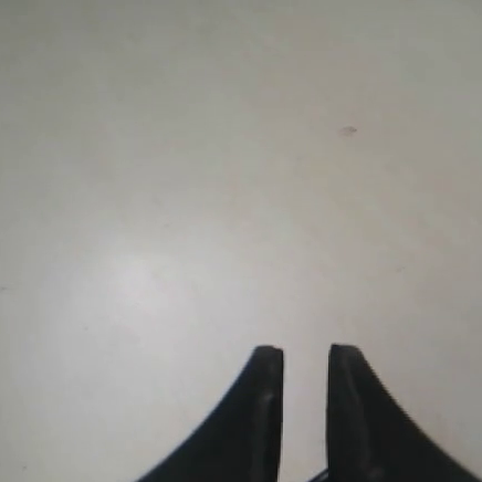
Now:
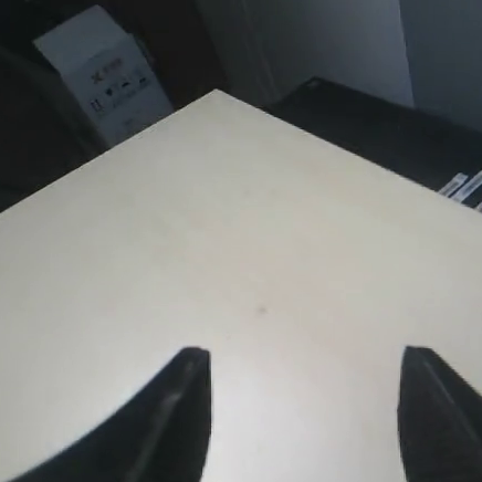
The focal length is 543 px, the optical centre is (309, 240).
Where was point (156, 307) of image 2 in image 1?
[223, 90]
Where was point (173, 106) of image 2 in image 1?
out of view
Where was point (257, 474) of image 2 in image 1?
[364, 327]
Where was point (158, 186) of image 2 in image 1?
out of view
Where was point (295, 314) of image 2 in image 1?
[429, 127]
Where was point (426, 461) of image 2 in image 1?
on the gripper
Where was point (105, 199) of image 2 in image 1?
out of view
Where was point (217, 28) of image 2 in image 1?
out of view
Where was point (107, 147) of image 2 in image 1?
out of view
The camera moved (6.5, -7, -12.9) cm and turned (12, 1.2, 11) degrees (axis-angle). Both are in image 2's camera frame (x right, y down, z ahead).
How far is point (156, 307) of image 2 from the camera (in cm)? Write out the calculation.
In image 1: (223, 90)
Lens distortion: small
Corrected for the turn = (223, 90) rotated by (-12, -1.2, -11) degrees = (199, 226)
Parallax in y = 226 - 307 = -81 px
Pixels from centre = 226 - 240 = -14 px
Depth = (focal length · move down - pixels from centre · move ahead) / parallax = (543 · (-7) - (-14) · (-12.9)) / (-81) = (-3801 - 180.6) / (-81) = -3981.6 / (-81) = 49.2 cm
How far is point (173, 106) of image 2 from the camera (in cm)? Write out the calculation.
In image 1: out of view, so can't triangulate
Estimated depth ≈ 161.6 cm
